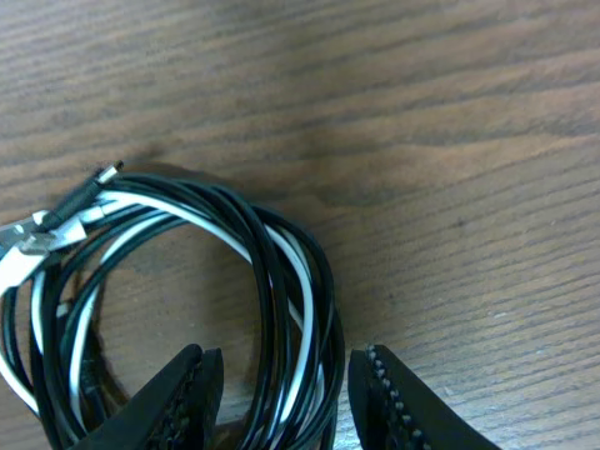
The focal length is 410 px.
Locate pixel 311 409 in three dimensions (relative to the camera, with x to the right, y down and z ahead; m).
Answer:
(0.004, 0.064, 0.140)

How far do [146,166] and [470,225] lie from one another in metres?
0.13

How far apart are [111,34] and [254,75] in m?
0.07

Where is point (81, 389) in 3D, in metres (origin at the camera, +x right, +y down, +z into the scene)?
(-0.081, 0.061, 0.147)

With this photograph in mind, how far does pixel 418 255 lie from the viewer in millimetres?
154

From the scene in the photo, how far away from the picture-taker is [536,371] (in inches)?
5.69

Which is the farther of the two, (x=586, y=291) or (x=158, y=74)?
(x=158, y=74)

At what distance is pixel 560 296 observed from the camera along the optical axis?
14.8 cm

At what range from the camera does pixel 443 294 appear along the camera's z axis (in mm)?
151

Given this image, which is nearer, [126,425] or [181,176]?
[126,425]

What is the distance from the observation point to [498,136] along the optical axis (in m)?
0.16

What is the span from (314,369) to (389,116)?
101 mm

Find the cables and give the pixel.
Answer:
[211, 228]

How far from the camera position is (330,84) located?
0.551 feet

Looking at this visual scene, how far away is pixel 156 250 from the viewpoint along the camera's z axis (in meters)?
0.16

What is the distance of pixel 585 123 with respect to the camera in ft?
0.52

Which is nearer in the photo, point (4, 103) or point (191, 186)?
point (191, 186)

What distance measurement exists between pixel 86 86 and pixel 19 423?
5.58 inches
